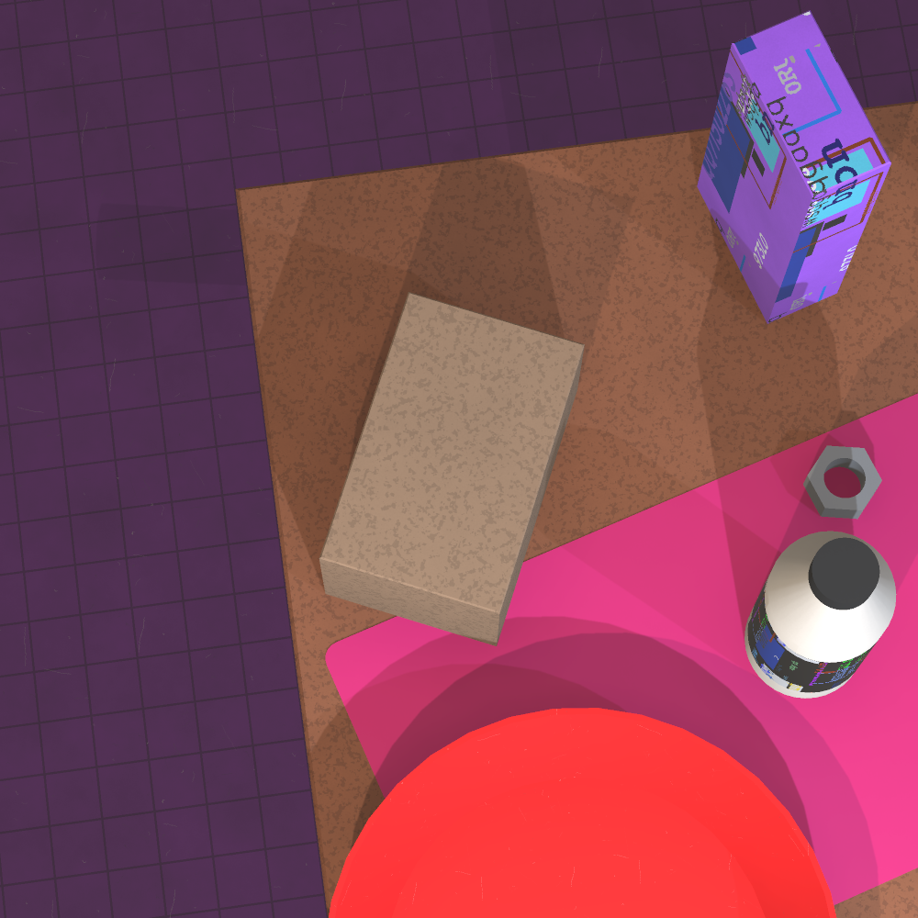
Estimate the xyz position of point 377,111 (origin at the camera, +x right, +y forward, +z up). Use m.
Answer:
(-0.066, 2.287, 0.282)

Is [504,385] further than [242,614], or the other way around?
[242,614]

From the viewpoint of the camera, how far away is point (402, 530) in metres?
1.319

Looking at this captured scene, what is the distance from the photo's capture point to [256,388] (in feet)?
7.294

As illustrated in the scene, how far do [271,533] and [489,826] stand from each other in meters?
0.861

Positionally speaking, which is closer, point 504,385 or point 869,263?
point 504,385

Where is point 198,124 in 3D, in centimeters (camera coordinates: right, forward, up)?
(-21.1, 228.3, 27.1)

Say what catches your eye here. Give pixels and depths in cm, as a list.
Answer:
- nut [852, 463]: 139.6 cm

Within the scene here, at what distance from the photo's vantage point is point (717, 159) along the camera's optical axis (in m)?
1.385

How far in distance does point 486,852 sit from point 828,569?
23.3 centimetres

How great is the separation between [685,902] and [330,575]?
9.09 inches

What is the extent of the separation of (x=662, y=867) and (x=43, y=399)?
0.998m

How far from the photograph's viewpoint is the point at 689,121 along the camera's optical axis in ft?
7.501

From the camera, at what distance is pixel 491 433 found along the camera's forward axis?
4.371 feet

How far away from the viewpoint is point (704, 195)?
1.441m

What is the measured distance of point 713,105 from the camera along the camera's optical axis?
2290 mm

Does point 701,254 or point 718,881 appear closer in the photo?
point 718,881

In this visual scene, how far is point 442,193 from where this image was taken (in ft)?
4.746
